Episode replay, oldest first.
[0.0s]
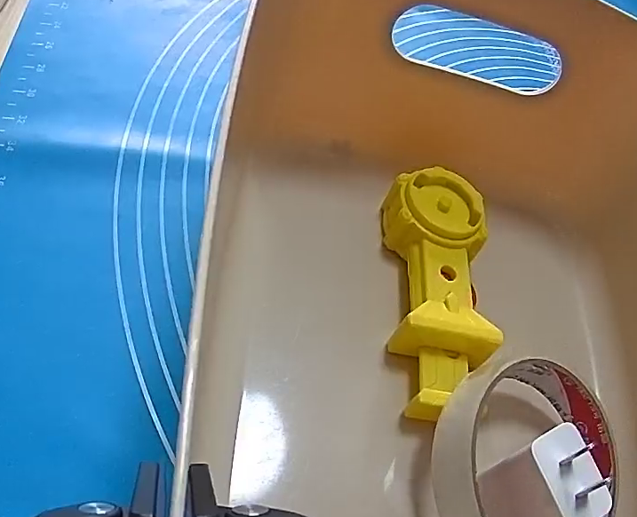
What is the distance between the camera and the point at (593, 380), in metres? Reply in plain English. Depth: 0.282 m.
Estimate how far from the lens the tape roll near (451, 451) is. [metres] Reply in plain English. 0.213 m.
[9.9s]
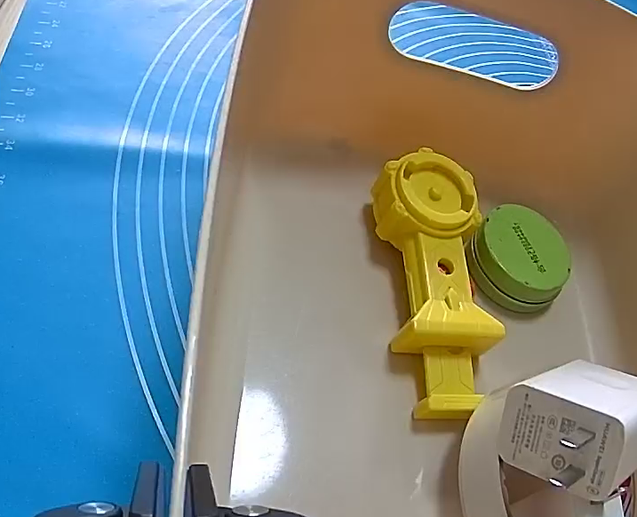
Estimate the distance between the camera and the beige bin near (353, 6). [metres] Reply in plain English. It's roughly 0.259 m from the lens.
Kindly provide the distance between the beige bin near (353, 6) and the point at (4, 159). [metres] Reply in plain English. About 0.169 m apart.
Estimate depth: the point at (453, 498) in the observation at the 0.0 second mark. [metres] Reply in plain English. The depth is 0.205 m.
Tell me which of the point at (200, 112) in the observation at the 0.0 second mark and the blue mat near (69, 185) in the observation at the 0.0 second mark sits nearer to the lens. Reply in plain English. The blue mat near (69, 185) in the observation at the 0.0 second mark.
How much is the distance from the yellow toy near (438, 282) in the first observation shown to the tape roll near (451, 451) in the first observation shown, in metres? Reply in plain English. It's about 0.076 m.
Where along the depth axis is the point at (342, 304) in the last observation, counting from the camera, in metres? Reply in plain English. 0.271 m, roughly.
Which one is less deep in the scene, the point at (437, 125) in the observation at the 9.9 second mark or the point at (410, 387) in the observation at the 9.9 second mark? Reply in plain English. That's the point at (410, 387) in the observation at the 9.9 second mark.
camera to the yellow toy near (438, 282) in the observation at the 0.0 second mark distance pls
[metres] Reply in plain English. Maybe 0.266 m.
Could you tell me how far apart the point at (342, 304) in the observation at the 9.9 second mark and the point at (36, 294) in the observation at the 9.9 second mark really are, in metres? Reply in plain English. Close to 0.124 m.
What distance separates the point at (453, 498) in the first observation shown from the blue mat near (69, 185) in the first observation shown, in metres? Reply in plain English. Roughly 0.204 m.
